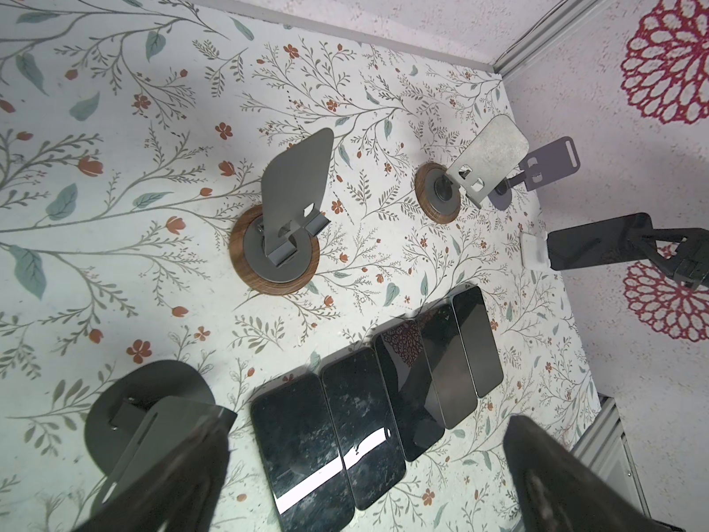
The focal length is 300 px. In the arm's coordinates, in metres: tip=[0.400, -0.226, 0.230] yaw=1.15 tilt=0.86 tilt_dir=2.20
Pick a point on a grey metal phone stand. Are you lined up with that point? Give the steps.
Grey metal phone stand: pixel (489, 158)
Spot straight below the gripper: (245, 375)
Offset right in the image ≈ 0.264 m
Offset up in the image ≈ 0.251 m
Image right, in the arm's axes = (cos(yaw), sin(yaw)) = (cos(1.15), sin(1.15)) = (0.408, 0.913)
Image up, in the arm's axes = (-sin(yaw), cos(yaw)) = (-0.913, 0.408)
Move = offset right × image right + offset up × image up = 0.264 × (0.408, 0.913) + 0.251 × (-0.913, 0.408) = (-0.121, 0.343) m
New position = tip + move = (0.400, -0.226) + (-0.121, 0.343) = (0.279, 0.117) m
Length of the move = √((-0.121)² + 0.343²) = 0.364 m
Lined up (within 0.02 m)? 0.364 ≥ 0.02, so no
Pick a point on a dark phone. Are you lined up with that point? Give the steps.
Dark phone: pixel (469, 303)
Spot straight below the gripper: (245, 375)
Offset right in the image ≈ 0.307 m
Offset up in the image ≈ 0.081 m
Image right, in the arm's axes = (cos(yaw), sin(yaw)) = (cos(1.15), sin(1.15)) = (0.408, 0.913)
Image up, in the arm's axes = (-sin(yaw), cos(yaw)) = (-0.913, 0.408)
Move = offset right × image right + offset up × image up = 0.307 × (0.408, 0.913) + 0.081 × (-0.913, 0.408) = (0.051, 0.313) m
New position = tip + move = (0.400, -0.226) + (0.051, 0.313) = (0.451, 0.087) m
Length of the move = √(0.051² + 0.313²) = 0.317 m
Lined up (within 0.02 m)? 0.317 ≥ 0.02, so no
